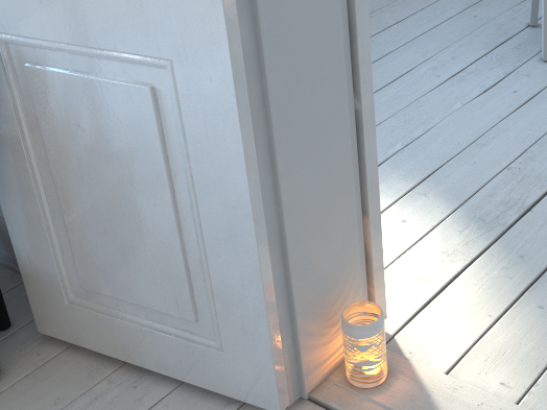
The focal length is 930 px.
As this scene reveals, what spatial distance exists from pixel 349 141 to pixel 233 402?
0.61 m

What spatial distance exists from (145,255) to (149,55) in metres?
0.45

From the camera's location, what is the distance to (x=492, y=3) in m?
3.93

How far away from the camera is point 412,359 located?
201cm

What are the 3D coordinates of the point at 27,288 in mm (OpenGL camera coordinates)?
(-547, -186, -2154)

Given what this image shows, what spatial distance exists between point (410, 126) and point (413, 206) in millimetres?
502

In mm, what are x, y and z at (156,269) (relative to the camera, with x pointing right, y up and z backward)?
(-230, -128, -1871)

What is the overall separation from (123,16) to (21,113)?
394 millimetres

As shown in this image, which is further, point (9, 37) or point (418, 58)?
point (418, 58)

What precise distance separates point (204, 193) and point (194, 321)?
33 cm

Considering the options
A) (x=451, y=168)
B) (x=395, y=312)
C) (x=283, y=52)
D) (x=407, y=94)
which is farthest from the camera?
(x=407, y=94)

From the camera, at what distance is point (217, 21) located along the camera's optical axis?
1.47 m

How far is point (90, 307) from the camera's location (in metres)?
2.06

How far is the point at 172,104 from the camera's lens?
1.63 meters

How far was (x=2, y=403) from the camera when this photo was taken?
6.75 feet

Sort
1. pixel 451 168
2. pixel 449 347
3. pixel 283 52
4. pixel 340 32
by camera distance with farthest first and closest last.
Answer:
1. pixel 451 168
2. pixel 449 347
3. pixel 340 32
4. pixel 283 52

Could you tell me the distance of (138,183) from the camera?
1771 mm

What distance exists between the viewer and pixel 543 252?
7.53 feet

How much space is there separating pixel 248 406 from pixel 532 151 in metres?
1.30

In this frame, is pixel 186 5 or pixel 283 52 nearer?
pixel 186 5

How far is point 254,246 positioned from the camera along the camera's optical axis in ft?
5.52

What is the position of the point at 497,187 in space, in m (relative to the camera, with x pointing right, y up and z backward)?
(0.64, 0.05, -2.60)

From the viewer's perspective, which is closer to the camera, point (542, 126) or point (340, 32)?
point (340, 32)
